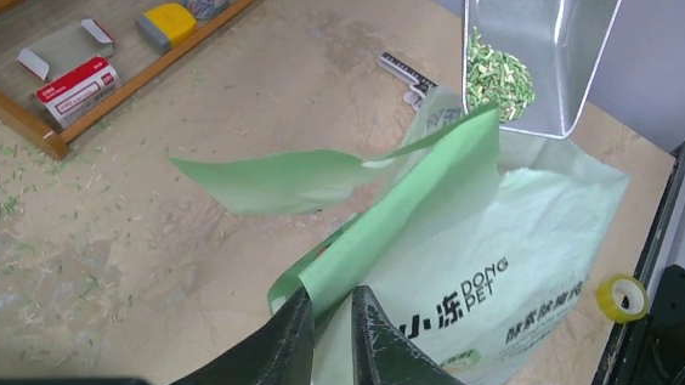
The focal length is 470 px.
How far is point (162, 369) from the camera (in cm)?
37.9
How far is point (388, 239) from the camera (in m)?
0.156
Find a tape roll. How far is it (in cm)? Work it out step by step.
Pixel: (622, 296)
Edges: (601, 310), (644, 288)
Size in the image = √((644 − 601)² + (310 − 288)²) = 48 px
Physical size ≈ 5.0 cm
Distance = focal length × physical size ÷ size in the image = 470 × 5.0 ÷ 48 = 49.0 cm
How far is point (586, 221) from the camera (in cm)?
23.1
